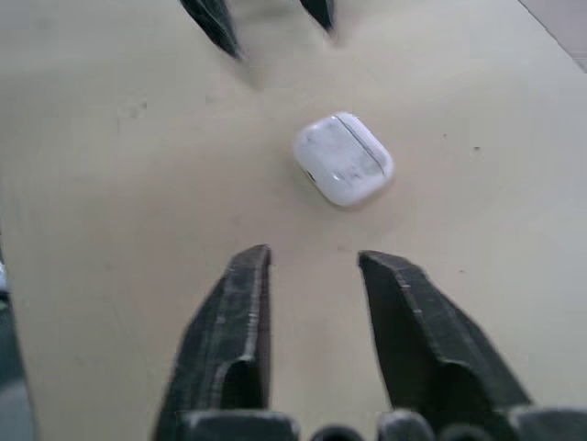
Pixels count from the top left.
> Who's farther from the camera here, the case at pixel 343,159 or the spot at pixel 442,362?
The case at pixel 343,159.
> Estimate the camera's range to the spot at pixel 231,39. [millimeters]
187 mm.
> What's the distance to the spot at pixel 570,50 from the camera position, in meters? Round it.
0.26 m.
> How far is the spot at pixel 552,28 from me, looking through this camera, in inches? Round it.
10 in.
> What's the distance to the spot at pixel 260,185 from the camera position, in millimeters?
193 mm.
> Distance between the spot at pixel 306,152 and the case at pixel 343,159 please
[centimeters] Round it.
2 cm.
